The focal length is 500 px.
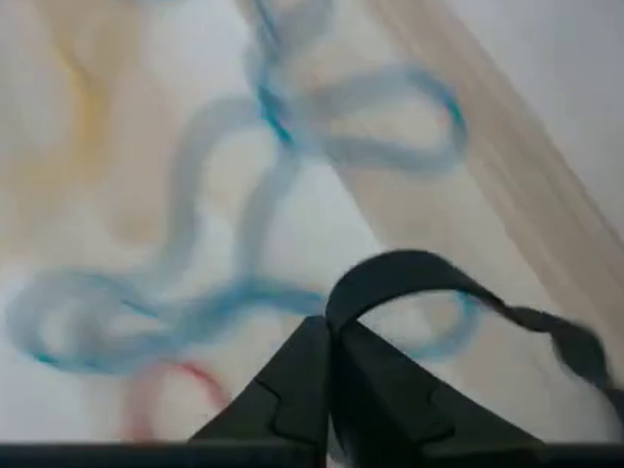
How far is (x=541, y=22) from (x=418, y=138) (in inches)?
2.64

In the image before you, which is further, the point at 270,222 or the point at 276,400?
the point at 270,222

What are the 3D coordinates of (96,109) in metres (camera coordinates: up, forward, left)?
(0.051, 0.204, 0.089)

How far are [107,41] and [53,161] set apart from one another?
56 mm

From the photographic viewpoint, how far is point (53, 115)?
204 mm

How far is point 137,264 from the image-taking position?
0.634ft

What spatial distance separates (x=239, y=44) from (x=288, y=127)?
0.042 metres

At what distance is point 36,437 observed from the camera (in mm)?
184

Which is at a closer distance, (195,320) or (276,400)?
(276,400)

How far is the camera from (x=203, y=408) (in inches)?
7.23

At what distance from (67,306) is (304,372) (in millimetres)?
149

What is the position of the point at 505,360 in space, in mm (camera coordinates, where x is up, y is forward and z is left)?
(-46, 183, -70)

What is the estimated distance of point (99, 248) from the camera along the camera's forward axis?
0.195 meters

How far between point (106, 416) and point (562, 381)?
0.554ft

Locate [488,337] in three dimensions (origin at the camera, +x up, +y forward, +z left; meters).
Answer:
(-0.038, 0.185, -0.064)

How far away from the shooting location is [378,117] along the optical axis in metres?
0.199

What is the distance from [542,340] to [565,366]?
1.2 centimetres

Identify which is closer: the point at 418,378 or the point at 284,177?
the point at 418,378

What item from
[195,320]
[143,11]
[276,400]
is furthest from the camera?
[143,11]

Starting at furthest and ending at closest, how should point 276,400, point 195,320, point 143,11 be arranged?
point 143,11 → point 195,320 → point 276,400

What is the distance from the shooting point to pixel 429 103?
0.199 m

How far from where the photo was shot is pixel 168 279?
0.192 m

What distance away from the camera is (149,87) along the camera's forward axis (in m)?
0.205
